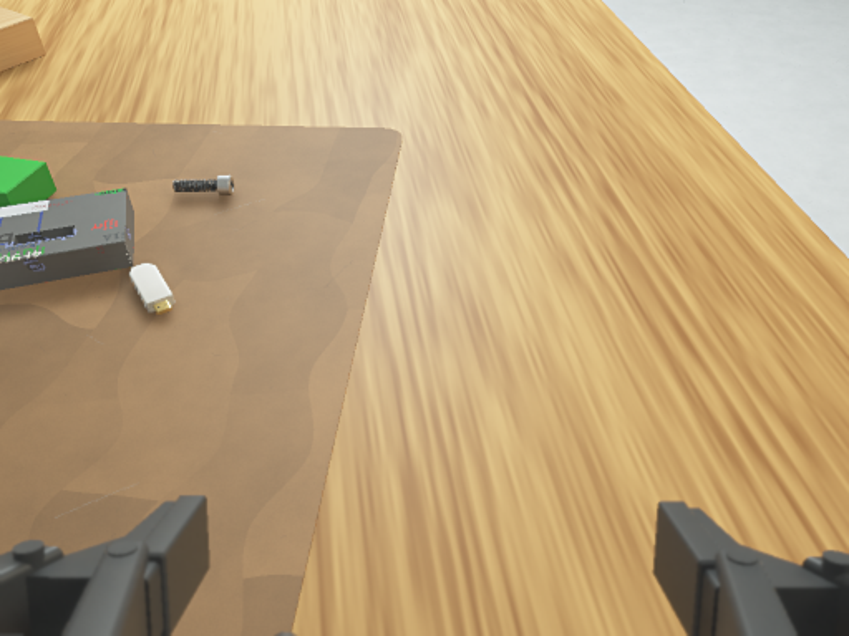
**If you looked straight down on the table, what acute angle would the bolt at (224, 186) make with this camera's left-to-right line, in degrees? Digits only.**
0

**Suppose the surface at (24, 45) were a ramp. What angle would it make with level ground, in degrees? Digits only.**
90

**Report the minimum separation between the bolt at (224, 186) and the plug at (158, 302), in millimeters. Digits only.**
74

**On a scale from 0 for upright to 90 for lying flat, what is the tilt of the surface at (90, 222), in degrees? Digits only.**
90

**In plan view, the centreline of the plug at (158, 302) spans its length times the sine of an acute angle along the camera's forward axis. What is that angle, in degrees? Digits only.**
58

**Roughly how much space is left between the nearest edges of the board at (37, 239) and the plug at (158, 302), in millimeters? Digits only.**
9

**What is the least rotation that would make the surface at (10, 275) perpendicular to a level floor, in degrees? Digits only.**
0

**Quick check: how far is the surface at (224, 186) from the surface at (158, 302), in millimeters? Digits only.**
108

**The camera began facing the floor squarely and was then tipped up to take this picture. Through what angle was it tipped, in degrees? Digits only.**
49

